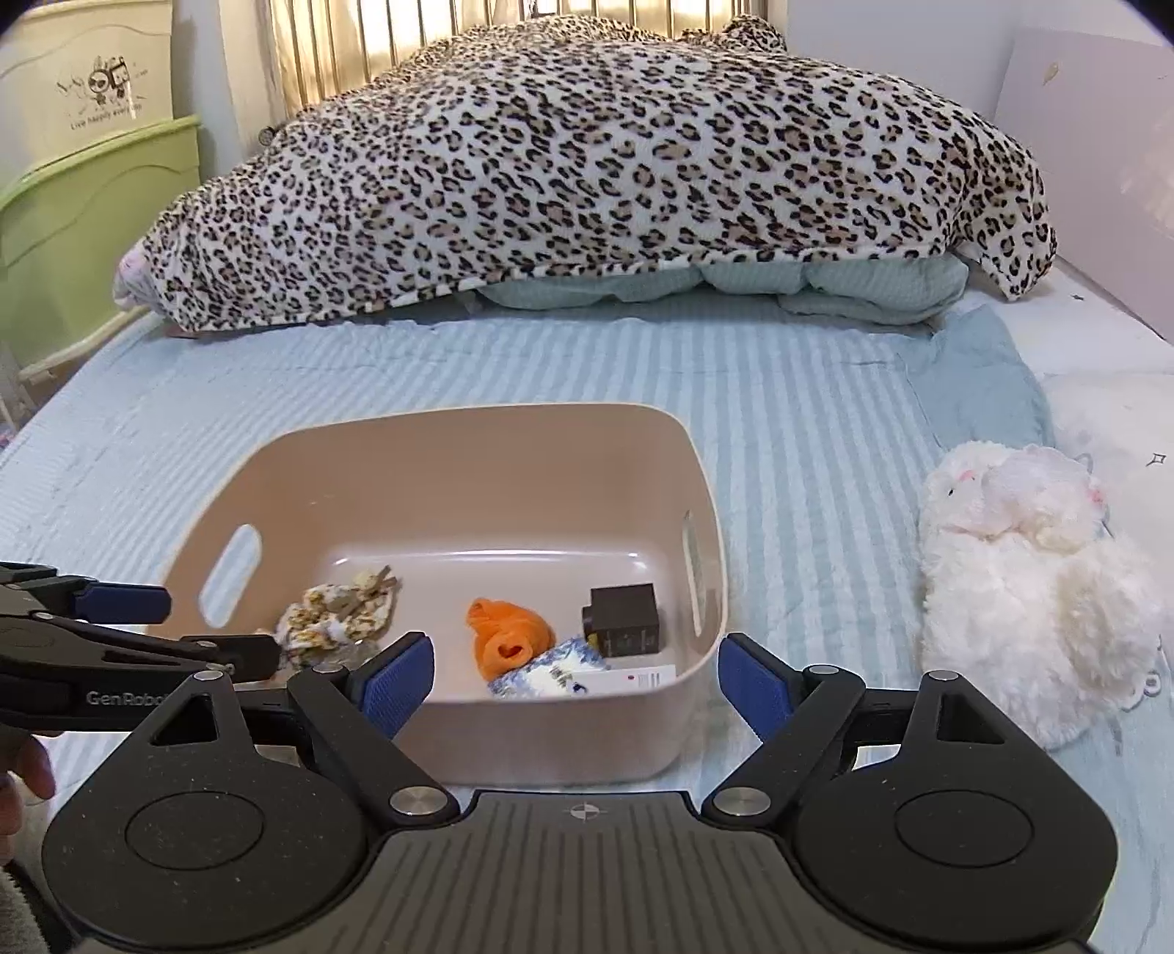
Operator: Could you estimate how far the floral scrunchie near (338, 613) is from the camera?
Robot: 33.2 cm
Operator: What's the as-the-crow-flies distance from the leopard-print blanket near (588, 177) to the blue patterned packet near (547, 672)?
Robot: 52.9 cm
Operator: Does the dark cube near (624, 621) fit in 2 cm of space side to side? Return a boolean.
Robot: false
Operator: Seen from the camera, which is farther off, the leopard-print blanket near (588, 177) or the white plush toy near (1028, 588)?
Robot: the leopard-print blanket
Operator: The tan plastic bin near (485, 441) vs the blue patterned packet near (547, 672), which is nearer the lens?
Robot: the blue patterned packet
